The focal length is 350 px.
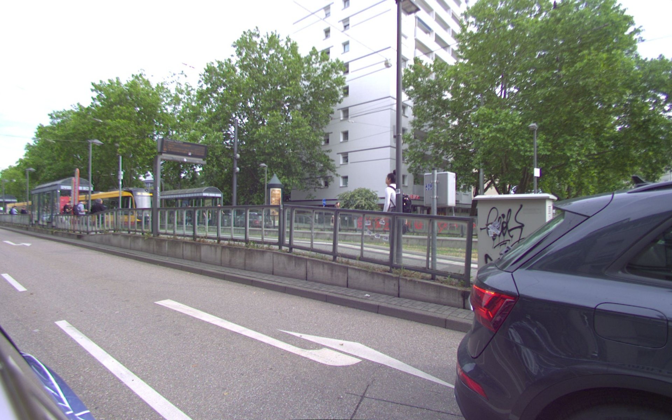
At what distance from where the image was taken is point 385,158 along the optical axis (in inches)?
1563

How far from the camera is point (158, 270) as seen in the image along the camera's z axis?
8960 mm

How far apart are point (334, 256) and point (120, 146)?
5001 cm

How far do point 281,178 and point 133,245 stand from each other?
25148 mm

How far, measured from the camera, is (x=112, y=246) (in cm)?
1364

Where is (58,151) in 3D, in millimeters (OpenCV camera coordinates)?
(-37475, -7741, 48104)

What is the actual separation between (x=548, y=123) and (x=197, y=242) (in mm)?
26036

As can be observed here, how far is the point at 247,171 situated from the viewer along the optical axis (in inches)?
1684

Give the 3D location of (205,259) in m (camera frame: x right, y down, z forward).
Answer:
(-3.24, 1.27, 9.03)

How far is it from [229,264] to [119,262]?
4654 millimetres

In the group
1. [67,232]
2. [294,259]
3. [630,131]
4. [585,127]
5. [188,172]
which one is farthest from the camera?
[188,172]

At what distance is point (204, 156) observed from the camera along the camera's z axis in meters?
12.7

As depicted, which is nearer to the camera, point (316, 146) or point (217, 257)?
point (217, 257)

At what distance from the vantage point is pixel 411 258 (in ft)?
21.4

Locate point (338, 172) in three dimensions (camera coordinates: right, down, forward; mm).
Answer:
(1000, -4476, 44221)

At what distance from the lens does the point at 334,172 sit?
135 feet

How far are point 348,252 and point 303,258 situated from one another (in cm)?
109

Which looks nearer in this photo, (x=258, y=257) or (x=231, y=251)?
(x=258, y=257)

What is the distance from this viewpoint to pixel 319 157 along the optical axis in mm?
44080

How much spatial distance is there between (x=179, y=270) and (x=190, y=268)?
497 mm

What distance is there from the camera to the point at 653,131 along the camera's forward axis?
82.1 ft

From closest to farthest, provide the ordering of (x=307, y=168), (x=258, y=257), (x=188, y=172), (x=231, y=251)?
(x=258, y=257), (x=231, y=251), (x=188, y=172), (x=307, y=168)

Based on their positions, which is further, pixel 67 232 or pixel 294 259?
pixel 67 232
